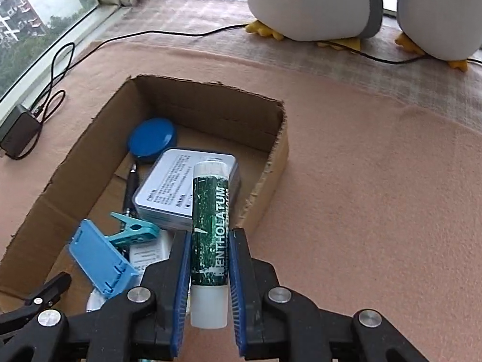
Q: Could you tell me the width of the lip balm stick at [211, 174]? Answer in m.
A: 0.014
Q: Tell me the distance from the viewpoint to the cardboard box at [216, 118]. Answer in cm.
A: 26.9
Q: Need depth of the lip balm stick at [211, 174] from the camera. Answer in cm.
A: 12.4
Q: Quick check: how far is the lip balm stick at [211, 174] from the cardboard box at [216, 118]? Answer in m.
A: 0.152
